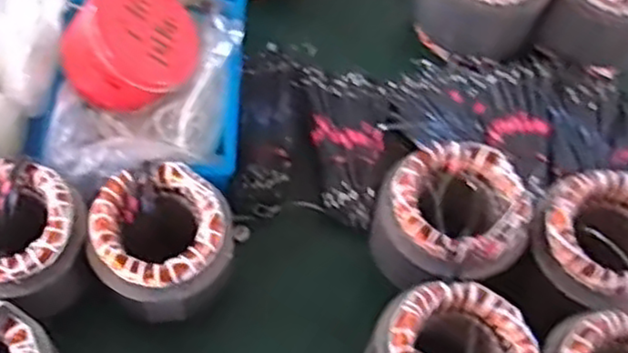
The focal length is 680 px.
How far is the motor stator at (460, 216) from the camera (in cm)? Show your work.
Opposite edges: (372, 215), (534, 215)
True size ≈ 17.0 cm
Size in the image = 534 - 372 = 162 px
Depth = focal length * true size / size in the image = 680 * 17.0 / 162 = 71.4 cm
